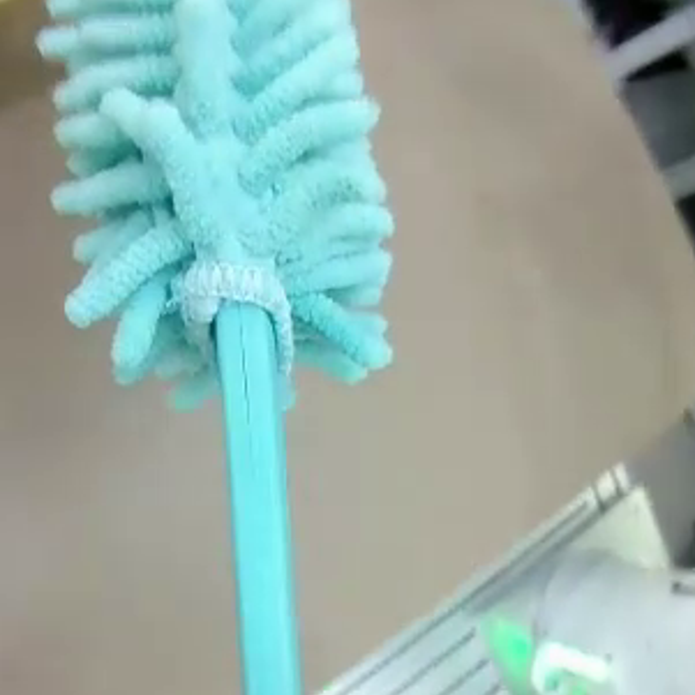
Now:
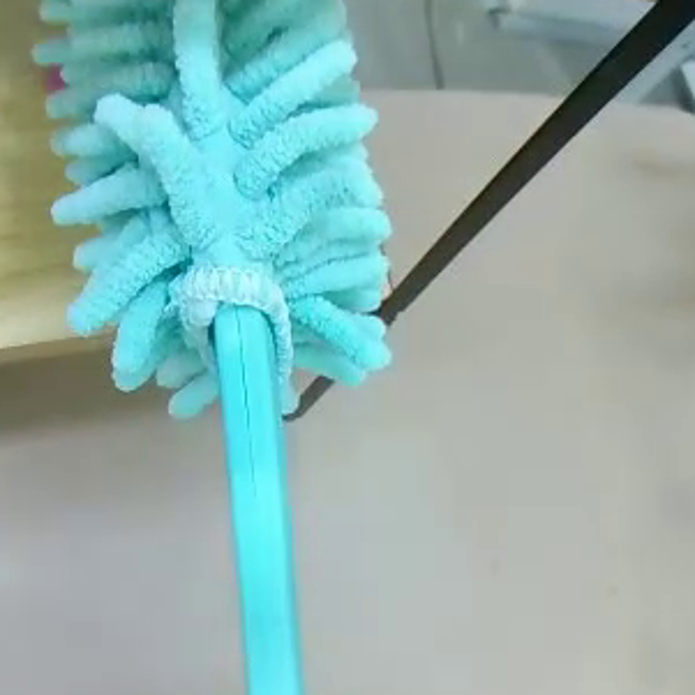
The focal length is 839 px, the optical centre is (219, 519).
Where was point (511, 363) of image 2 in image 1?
hidden
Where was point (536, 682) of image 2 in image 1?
[400, 244]
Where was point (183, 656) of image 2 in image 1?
hidden
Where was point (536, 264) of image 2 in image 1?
out of view
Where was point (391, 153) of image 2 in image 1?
out of view
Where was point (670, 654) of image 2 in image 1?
[505, 209]
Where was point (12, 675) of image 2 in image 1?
out of view
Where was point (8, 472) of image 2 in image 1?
out of view
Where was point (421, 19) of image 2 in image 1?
out of view
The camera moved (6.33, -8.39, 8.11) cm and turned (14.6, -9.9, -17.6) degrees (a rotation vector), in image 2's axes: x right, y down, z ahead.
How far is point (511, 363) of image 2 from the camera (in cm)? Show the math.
In image 1: hidden, so can't triangulate
Estimated depth ≈ 47.8 cm
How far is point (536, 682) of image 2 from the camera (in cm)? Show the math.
In image 1: (400, 244)
Lens distortion: too large to triangulate
Estimated depth ≈ 45.3 cm
